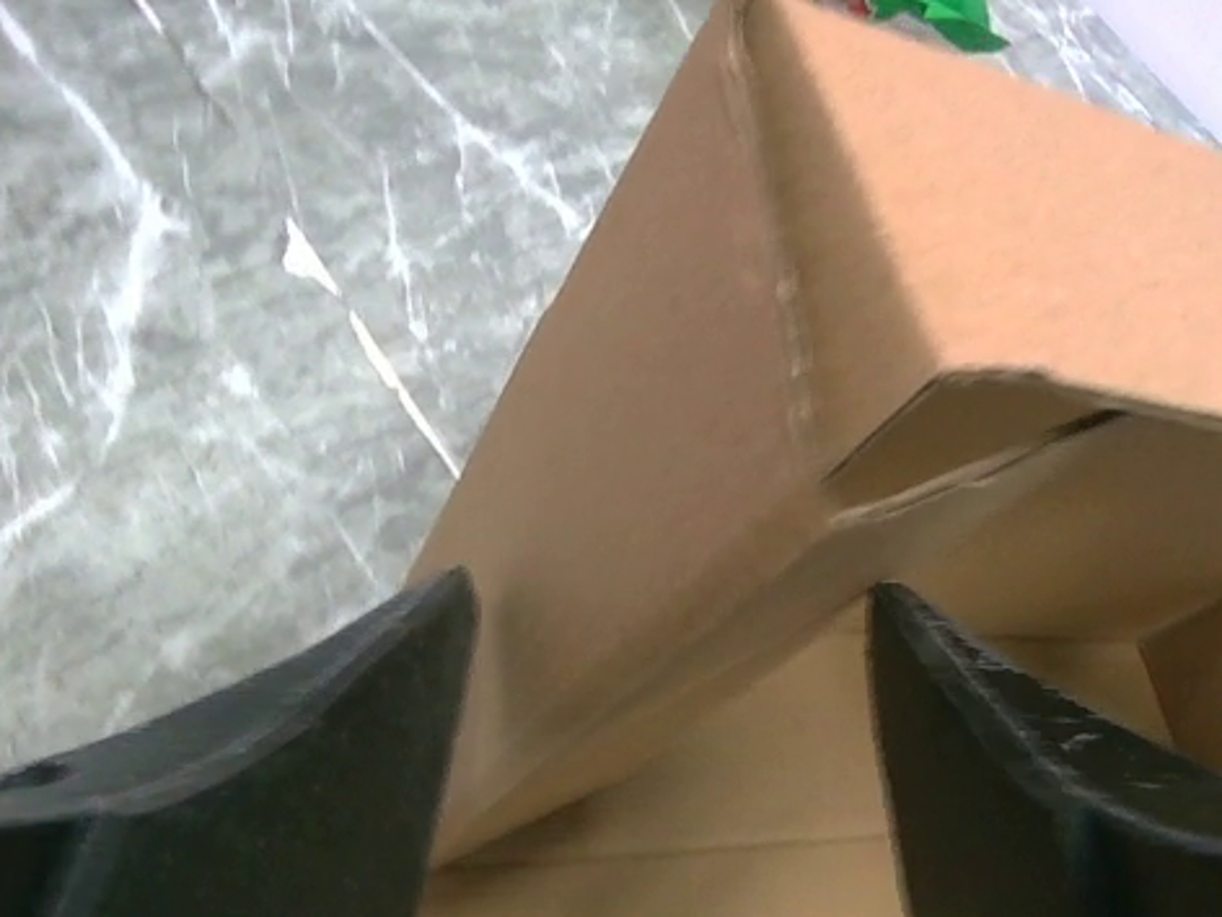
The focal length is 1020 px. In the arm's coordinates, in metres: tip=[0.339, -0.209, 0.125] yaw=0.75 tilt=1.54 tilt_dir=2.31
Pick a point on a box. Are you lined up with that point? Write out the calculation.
Box: pixel (902, 314)
Spot straight below the gripper: (665, 603)
Error right in the image ~ -0.010 m, ignoring height (the point only appears right of the landing spot because of the viewpoint)
Error up in the image ~ -0.018 m, ignoring height (the point only appears above the landing spot because of the viewpoint)
Image right, in the arm's axes = (cos(yaw), sin(yaw)) = (cos(0.75), sin(0.75)) = (0.732, 0.682)
Image up, in the arm's axes = (-sin(yaw), cos(yaw)) = (-0.682, 0.732)
Move = error right * image right + error up * image up = -0.010 * (0.732, 0.682) + (-0.018) * (-0.682, 0.732) = (0.005, -0.020) m
New position = tip + move = (0.339, -0.209) + (0.005, -0.020) = (0.344, -0.229) m
Length of the move = sqrt(0.005**2 + (-0.020)**2) = 0.021 m
Lined up (within 0.02 m)? 0.021 >= 0.02, so no
